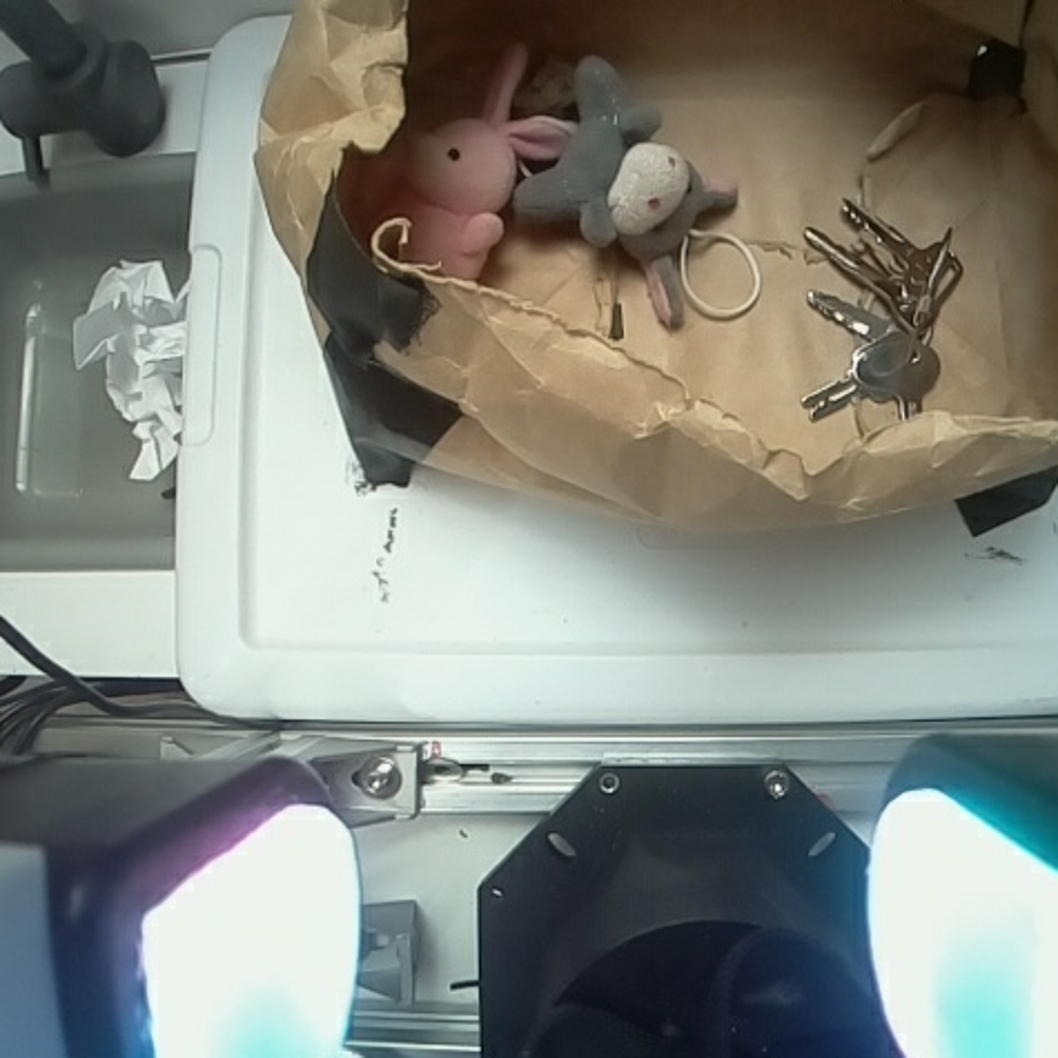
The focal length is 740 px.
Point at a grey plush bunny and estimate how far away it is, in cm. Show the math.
Position in the image: (569, 190)
Opposite edges: (563, 220), (618, 76)
Apparent size = √((618 - 563)² + (220 - 76)²) = 154 px
True size ≈ 5.3 cm
Depth = focal length · true size / apparent size = 740 · 5.3 / 154 = 25.5 cm
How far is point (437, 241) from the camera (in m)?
0.26
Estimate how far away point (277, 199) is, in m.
0.18
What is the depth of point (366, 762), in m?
0.27
